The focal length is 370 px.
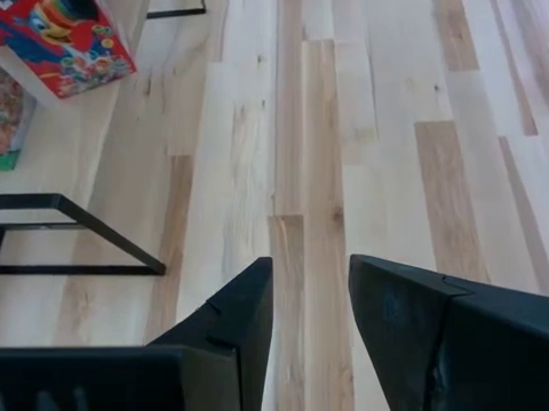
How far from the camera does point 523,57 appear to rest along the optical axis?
462mm

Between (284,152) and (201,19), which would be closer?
(284,152)

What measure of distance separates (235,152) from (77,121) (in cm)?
18.6

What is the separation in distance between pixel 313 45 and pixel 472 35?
209mm

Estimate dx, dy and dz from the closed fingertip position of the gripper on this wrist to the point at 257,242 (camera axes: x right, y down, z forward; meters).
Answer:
(-0.028, 0.020, 0.287)

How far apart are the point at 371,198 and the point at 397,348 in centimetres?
34.0

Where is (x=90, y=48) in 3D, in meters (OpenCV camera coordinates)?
(-0.139, -0.119, 0.279)

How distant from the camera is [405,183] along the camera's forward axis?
40.7 centimetres

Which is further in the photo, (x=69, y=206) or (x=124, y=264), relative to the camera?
(x=124, y=264)

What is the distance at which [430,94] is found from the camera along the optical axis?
45.2 centimetres

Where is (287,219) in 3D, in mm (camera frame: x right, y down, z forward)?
(14, 16, 403)

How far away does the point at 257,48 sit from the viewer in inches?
20.31

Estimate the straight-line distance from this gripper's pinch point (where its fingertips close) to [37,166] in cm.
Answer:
26.6

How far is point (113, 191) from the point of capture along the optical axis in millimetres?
443

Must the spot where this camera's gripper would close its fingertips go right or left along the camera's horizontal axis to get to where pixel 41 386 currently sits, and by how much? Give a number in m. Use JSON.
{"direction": "left", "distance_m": 0.033}

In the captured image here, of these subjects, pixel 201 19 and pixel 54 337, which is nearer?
pixel 54 337

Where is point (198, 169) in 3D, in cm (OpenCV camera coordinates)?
(-9.1, -4.3, 44.3)

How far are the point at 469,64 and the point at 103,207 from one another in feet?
1.588

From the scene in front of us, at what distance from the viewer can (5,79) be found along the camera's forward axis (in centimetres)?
28.1

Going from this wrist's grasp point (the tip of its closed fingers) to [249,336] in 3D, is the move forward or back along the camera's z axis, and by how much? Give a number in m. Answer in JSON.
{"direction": "back", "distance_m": 0.044}

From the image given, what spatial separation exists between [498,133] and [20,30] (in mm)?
464

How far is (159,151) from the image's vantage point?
460mm

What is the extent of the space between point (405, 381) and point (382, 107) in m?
0.423

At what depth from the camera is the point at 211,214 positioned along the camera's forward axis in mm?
417

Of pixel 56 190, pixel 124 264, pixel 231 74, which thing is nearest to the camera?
pixel 56 190

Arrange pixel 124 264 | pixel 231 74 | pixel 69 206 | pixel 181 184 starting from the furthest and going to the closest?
pixel 231 74
pixel 181 184
pixel 124 264
pixel 69 206

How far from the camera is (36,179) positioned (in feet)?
0.916
